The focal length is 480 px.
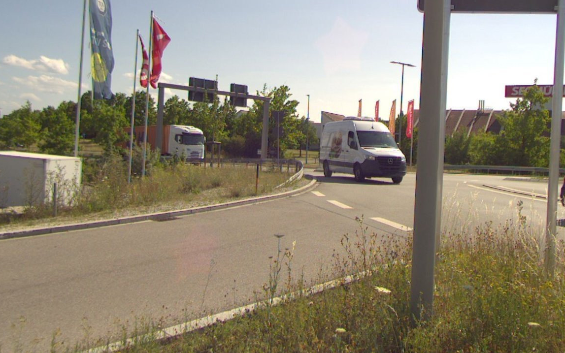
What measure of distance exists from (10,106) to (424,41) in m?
58.7

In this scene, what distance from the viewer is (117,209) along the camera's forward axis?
383 inches

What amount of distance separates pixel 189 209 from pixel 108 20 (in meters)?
11.5

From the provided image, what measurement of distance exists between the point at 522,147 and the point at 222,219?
49707 mm

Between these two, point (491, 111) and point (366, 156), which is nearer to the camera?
point (366, 156)

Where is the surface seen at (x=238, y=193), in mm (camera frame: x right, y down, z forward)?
(-1201, 422, 13229)

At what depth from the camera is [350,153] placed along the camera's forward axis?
806 inches

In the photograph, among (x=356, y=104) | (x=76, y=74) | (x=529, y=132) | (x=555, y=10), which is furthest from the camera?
(x=356, y=104)

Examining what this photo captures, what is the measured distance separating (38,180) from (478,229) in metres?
11.3

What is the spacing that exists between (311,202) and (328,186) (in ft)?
14.3

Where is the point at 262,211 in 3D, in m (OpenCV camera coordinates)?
(-0.41, 0.68, 9.94)

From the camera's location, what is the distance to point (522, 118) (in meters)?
49.8

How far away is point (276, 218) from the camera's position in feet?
29.3

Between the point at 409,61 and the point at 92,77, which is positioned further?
the point at 92,77

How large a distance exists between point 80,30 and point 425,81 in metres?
16.2

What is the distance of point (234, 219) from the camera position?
8.83 meters

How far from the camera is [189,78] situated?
44.0 m

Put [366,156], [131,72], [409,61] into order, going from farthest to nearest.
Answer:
[131,72] > [366,156] > [409,61]

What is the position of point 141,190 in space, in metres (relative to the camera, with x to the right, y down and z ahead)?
(-3.70, 0.35, 12.80)

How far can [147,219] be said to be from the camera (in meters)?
8.71

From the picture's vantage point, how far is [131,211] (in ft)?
30.5

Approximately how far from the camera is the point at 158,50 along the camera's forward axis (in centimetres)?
2198

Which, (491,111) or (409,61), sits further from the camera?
(491,111)
